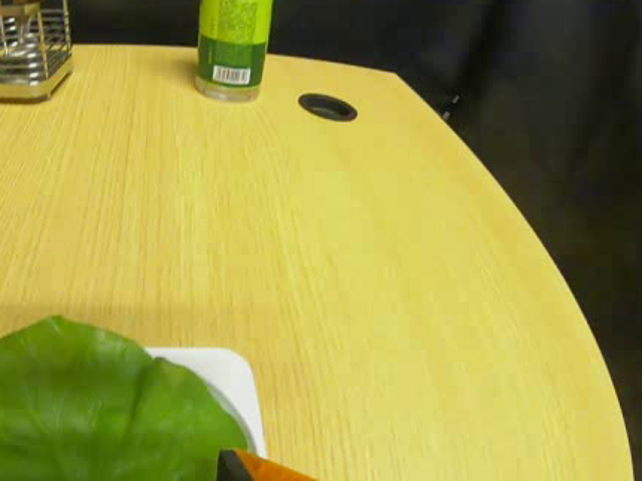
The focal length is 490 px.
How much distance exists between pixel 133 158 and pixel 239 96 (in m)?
0.146

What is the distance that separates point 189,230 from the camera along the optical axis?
10.81 inches

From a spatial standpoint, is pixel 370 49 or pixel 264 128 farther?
pixel 370 49

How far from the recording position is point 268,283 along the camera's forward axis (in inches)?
10.04

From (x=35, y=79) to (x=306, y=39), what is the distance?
429mm

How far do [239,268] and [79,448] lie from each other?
149mm

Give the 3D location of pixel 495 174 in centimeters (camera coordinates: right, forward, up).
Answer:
(31.5, 81.0, 12.7)

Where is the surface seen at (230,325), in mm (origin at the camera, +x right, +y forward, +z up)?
(-42, 225, -46)

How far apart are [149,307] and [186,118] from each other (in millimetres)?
235

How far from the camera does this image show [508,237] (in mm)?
372

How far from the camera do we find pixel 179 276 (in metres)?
0.241

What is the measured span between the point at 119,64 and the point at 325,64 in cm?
25.1

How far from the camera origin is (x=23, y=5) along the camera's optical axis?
11.28 inches

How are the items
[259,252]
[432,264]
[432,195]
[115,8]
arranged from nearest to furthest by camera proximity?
1. [259,252]
2. [432,264]
3. [432,195]
4. [115,8]

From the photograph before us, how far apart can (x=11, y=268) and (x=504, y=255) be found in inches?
12.87

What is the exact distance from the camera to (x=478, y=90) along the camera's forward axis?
79.6 cm

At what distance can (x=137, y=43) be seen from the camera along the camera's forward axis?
0.573 metres

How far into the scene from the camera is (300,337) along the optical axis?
0.232m

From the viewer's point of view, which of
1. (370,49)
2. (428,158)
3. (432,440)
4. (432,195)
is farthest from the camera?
(370,49)

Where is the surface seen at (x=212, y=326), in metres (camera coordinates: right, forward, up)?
(-0.050, 0.220, -0.046)

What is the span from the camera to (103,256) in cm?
23.7

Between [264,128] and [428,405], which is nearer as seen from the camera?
[428,405]

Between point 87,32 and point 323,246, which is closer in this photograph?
point 323,246
